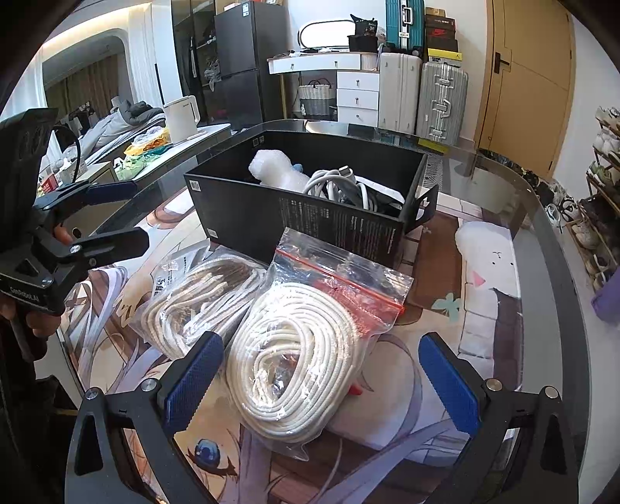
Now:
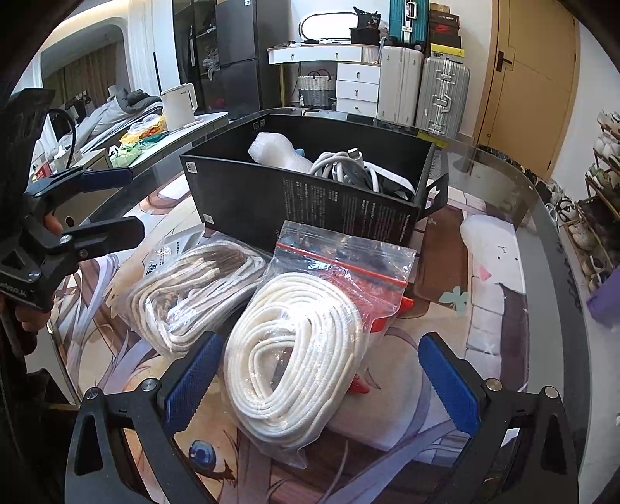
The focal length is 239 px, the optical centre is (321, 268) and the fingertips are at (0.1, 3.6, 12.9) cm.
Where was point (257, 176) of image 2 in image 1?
[256, 195]
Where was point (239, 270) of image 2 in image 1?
[246, 282]
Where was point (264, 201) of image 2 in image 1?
[263, 218]
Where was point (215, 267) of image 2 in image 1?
[223, 281]
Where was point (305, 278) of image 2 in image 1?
[304, 290]
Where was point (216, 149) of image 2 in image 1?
[219, 167]
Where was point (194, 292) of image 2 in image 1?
[206, 306]
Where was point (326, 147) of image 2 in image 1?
[322, 163]
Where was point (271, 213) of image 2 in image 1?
[270, 228]
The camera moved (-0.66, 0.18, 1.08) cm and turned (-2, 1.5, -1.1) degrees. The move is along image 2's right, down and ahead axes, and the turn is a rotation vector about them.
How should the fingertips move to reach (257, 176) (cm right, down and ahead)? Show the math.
In image 1: (256, 195)
Lens distortion: small
Without the rotation = (256, 195) rotated by (2, -1.5, 1.1) degrees = (250, 184)
Parallax in y = 184 - 176 = 8 px, too small to triangulate
Estimated depth: about 12.9 cm
Right of the camera: about -3.8 cm
Down from the camera: about -5.4 cm
Offset = (right, down, depth) - fingertips = (-3.8, -5.4, 12.9) - (0.1, 3.6, 12.9) = (-3.9, -9.0, 0.0) cm
Would closing now pinch that exact spot? no
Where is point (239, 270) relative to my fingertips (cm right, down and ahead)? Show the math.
In image 1: (246, 282)
Lens distortion: small
Without the rotation = (246, 282) rotated by (2, -1.5, 1.1) degrees = (239, 272)
Parallax in y = 272 - 270 = 2 px, too small to triangulate
Estimated depth: about 13.5 cm
Right of the camera: about -4.9 cm
Down from the camera: about 0.1 cm
Offset = (right, down, depth) - fingertips = (-4.9, 0.1, 13.5) - (0.1, 3.6, 12.9) = (-5.0, -3.5, 0.6) cm
Would closing now pinch that exact spot? no
